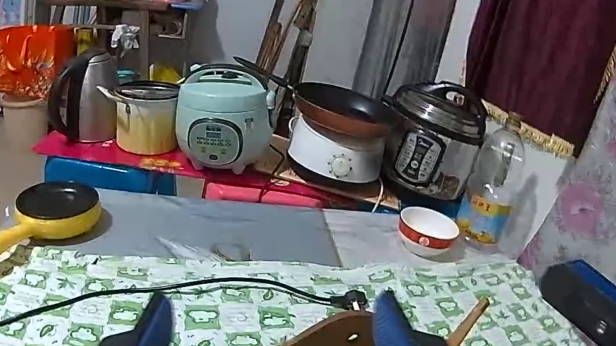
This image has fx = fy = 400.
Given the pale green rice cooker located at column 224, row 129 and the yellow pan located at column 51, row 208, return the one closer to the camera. the yellow pan
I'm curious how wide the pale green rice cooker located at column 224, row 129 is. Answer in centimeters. ~20 cm
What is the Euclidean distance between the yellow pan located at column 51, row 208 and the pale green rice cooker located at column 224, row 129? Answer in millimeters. ~375 mm
